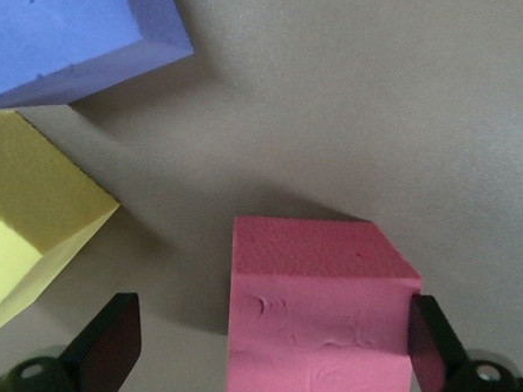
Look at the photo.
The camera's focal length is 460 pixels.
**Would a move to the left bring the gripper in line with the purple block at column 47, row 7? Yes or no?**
yes

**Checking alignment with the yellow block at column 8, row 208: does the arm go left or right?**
left

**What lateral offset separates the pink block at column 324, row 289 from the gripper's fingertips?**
right 1.7cm

